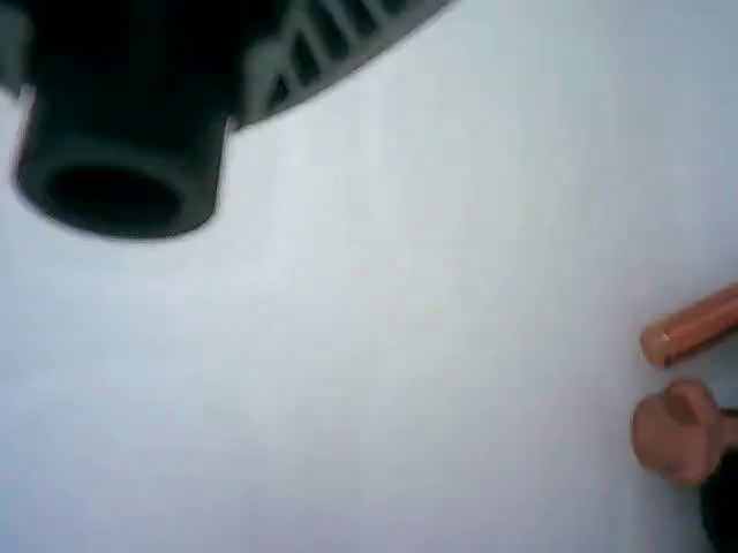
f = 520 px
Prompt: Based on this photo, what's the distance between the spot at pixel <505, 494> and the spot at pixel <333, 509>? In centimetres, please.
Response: 8.0 centimetres

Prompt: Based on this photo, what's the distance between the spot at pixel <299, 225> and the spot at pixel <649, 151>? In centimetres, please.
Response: 15.9 centimetres

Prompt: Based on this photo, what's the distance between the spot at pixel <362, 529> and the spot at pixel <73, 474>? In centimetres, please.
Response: 13.6 centimetres

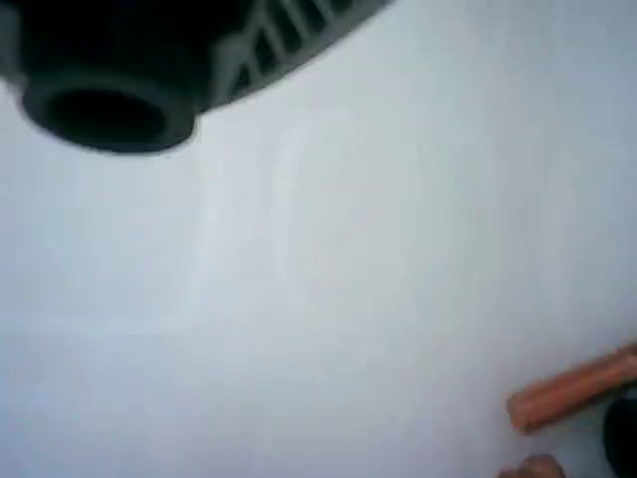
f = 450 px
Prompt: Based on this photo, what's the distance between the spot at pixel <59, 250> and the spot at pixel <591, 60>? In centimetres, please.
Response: 29.0 centimetres

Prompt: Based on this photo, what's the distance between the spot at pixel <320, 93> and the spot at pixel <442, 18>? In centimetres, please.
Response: 6.9 centimetres

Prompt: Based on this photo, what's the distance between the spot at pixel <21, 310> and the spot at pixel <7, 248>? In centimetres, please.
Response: 3.4 centimetres

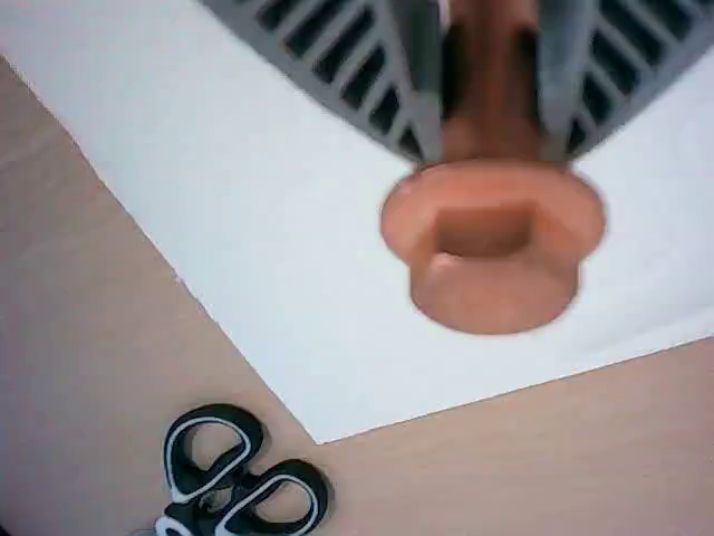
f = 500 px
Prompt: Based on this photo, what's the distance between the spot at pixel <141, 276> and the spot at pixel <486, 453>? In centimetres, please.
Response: 20.3 centimetres

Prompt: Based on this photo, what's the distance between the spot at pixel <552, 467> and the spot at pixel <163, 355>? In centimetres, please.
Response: 21.3 centimetres

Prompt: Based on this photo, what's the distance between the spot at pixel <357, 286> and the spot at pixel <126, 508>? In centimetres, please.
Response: 16.6 centimetres

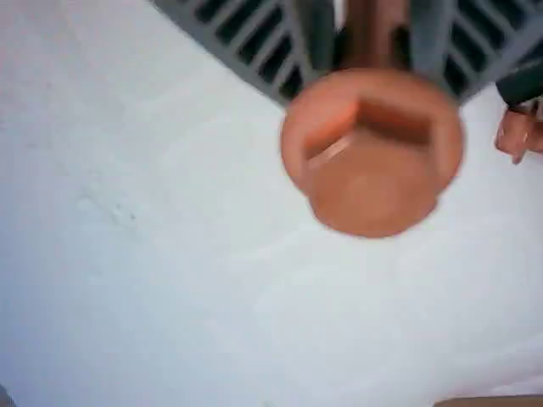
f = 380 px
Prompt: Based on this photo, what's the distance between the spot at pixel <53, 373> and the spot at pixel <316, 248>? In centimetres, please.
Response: 18.3 centimetres

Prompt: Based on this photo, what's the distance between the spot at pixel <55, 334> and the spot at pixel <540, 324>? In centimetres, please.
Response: 32.8 centimetres

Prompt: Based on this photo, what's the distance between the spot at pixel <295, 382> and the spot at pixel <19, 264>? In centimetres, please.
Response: 18.8 centimetres

